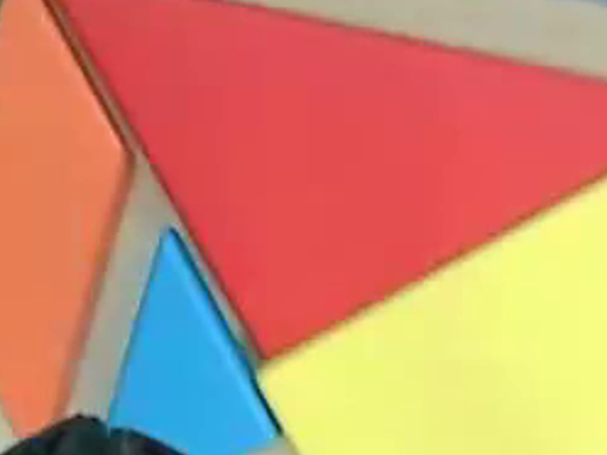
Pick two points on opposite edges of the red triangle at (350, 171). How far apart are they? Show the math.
Real span ≈ 4.3 cm
Edges: (316, 334), (380, 32)
Span in pixels = √((380 − 316)² + (334 − 32)²) = 309 px
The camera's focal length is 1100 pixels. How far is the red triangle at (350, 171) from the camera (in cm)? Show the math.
Distance = focal length × real span / span in pixels = 1100 × 4.3 / 309 = 15.3 cm
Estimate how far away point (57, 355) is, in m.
0.160
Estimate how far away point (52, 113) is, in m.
0.162
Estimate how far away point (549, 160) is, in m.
0.147
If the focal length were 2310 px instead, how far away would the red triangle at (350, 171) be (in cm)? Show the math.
Distance = focal length × real span / span in pixels = 2310 × 4.3 / 309 = 32.1 cm
